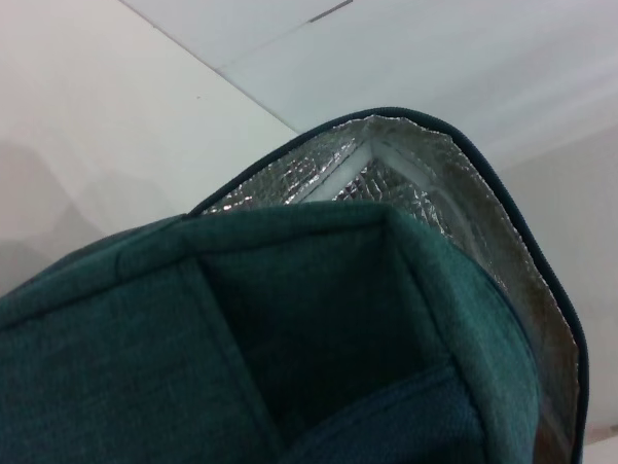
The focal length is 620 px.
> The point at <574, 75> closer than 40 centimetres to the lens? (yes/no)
No.
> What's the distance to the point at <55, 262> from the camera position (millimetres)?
296 millimetres.
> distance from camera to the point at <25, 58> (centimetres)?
32.8 centimetres.
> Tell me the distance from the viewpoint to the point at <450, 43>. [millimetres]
688 millimetres.
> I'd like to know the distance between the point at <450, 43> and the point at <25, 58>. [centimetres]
48.4 centimetres.
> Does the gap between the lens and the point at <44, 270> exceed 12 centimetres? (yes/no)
Yes.
